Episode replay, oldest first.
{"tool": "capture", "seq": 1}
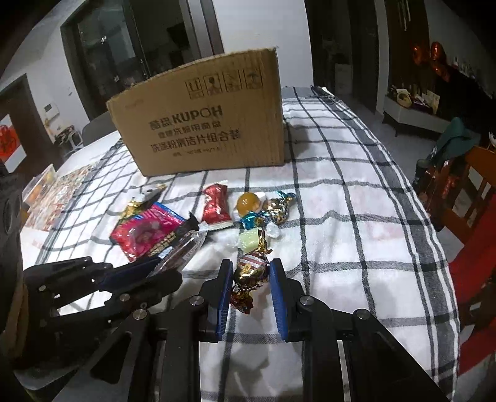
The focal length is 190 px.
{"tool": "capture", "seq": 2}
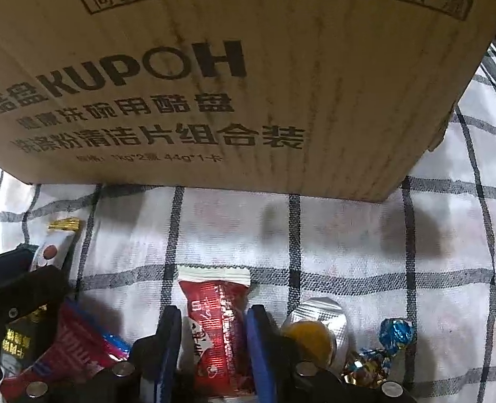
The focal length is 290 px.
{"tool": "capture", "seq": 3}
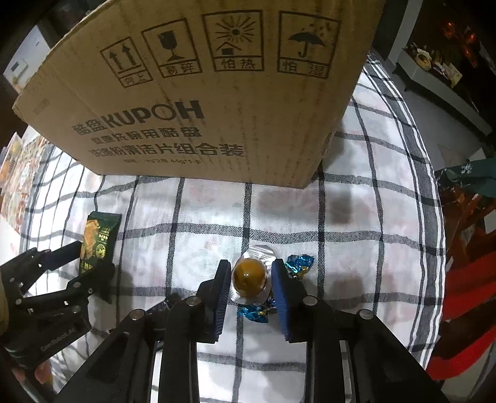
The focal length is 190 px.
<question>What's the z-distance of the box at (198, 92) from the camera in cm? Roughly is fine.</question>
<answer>around 6 centimeters</answer>
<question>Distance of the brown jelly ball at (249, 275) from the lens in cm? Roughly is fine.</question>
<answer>around 12 centimeters</answer>
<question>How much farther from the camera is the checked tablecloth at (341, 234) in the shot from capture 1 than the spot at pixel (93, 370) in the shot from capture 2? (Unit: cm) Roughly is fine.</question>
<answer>6 centimeters</answer>
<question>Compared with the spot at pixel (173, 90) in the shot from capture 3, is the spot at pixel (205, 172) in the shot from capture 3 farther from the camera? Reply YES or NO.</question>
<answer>YES</answer>
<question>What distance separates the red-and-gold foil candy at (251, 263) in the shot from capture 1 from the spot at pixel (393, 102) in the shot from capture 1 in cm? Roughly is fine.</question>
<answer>around 237 centimeters</answer>
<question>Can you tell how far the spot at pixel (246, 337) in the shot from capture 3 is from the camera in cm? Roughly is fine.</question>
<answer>around 13 centimeters</answer>
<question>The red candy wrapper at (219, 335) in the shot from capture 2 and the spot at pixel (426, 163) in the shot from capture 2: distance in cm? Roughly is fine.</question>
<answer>around 14 centimeters</answer>
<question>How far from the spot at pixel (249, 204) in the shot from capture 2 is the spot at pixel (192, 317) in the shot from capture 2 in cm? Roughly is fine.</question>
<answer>around 6 centimeters</answer>
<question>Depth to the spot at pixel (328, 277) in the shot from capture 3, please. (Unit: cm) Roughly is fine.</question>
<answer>around 13 centimeters</answer>
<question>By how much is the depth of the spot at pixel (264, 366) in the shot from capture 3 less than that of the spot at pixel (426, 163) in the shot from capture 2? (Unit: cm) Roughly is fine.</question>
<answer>3 centimeters</answer>
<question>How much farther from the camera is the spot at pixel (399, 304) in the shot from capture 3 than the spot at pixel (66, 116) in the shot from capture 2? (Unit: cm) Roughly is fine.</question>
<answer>3 centimeters</answer>
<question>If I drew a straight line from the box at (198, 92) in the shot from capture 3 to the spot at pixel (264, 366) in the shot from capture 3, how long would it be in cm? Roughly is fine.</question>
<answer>around 18 centimeters</answer>
